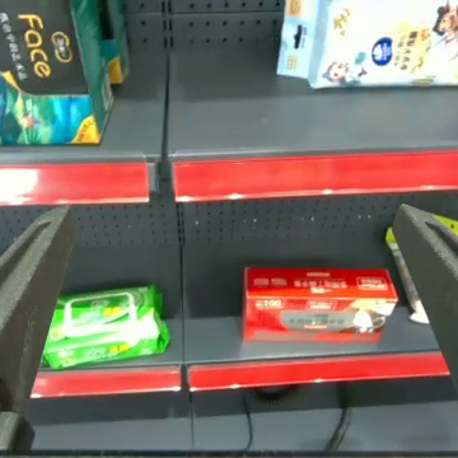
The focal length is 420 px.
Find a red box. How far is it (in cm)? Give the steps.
Pixel: (319, 303)
Edges: (243, 304), (395, 304)
Apparent span = 395 - 243 = 152 px
Actual span ~ 23.8 cm
Distance = focal length * actual span / apparent span = 420 * 23.8 / 152 = 65.8 cm
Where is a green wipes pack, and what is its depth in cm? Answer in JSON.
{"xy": [111, 327], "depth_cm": 68.4}
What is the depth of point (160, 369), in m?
0.693
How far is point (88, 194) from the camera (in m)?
0.424
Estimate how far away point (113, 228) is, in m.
0.903
